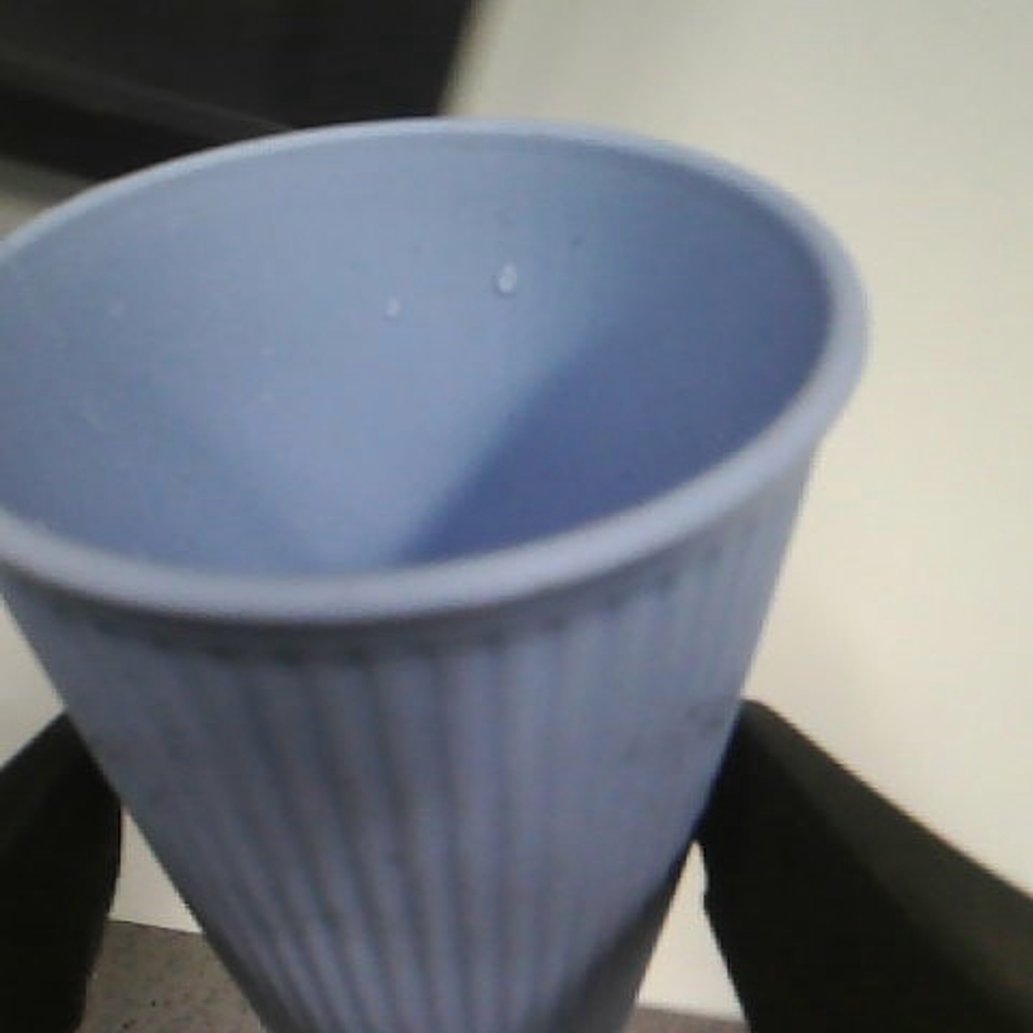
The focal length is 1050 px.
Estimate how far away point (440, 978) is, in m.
0.090
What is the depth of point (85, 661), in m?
0.068
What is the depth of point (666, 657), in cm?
6.9
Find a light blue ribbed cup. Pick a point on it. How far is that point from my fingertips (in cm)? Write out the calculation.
Where the fingertips would meet: pixel (427, 780), depth: about 11.7 cm
Light blue ribbed cup: pixel (366, 457), depth: about 13.6 cm
Forward = object depth - fingertip depth = 13.6 - 11.7 = 1.9 cm
Right of the fingertips: about -0.8 cm
Down from the fingertips: about -3.7 cm
Total distance = sqrt(forward^2 + right^2 + down^2) = sqrt(1.9^2 + (-0.8)^2 + (-3.7)^2) = 4.2 cm
